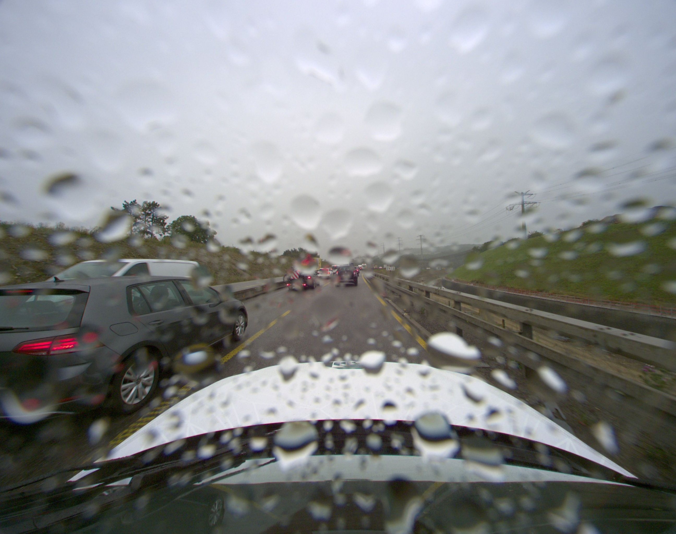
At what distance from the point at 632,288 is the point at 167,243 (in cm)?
7732

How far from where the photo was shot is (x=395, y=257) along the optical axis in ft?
52.3

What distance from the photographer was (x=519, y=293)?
228 feet

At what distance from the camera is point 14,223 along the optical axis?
71.0ft

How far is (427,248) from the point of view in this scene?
1558 cm

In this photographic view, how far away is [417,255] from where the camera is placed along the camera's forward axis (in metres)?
15.7

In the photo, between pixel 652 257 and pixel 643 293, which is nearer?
pixel 643 293

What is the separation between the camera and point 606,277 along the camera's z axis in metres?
51.9

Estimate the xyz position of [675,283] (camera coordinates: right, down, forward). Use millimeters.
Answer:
(51317, 2749, 39019)

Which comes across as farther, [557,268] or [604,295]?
[557,268]

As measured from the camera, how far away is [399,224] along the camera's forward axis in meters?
15.7

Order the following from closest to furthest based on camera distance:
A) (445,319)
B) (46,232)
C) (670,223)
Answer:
(445,319), (46,232), (670,223)

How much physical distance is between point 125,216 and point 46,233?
36.7 meters

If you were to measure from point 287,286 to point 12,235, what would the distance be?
22.9 m

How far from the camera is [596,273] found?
55.6 meters

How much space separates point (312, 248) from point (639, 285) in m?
60.0

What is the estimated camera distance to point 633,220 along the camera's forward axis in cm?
6863

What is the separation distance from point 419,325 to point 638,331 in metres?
53.2

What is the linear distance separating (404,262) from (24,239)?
29350mm

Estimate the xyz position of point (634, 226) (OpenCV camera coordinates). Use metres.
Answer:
(75.64, -9.95, 65.58)

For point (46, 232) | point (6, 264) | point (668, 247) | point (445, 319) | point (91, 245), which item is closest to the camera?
point (445, 319)

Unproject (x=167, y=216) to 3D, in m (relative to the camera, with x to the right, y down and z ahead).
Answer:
(-39.75, -10.91, 57.52)

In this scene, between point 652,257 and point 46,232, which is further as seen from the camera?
point 652,257
